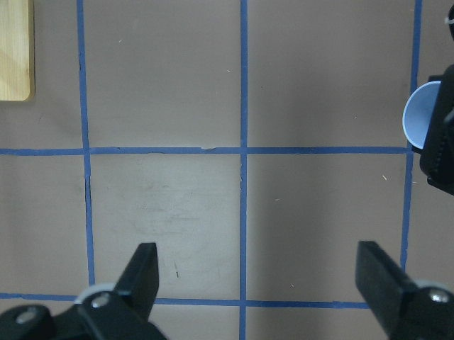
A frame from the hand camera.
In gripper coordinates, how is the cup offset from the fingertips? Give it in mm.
right: 196 millimetres / up: 64 millimetres / forward: 239 millimetres
